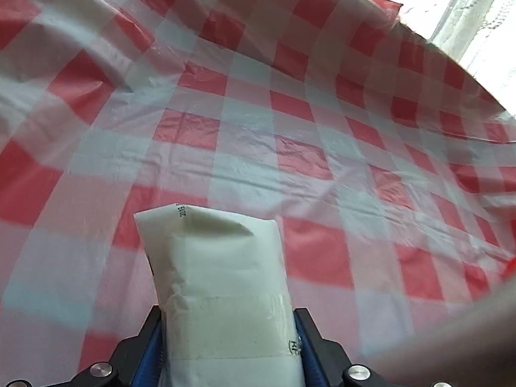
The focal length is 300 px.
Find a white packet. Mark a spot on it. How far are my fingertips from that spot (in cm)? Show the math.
Where the fingertips would meet: at (228, 315), depth ≈ 13.1 cm
White packet: at (232, 373), depth ≈ 8.5 cm
Ahead = object depth - fingertip depth = 8.5 - 13.1 = -4.6 cm
Right of the fingertips ≈ 0.1 cm
Down from the fingertips ≈ 0.7 cm
Distance = √(ahead² + right² + down²) = √((-4.6)² + 0.1² + 0.7²) = 4.7 cm
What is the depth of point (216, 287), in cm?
9.7
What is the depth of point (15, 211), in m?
0.16
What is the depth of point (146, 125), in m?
0.25
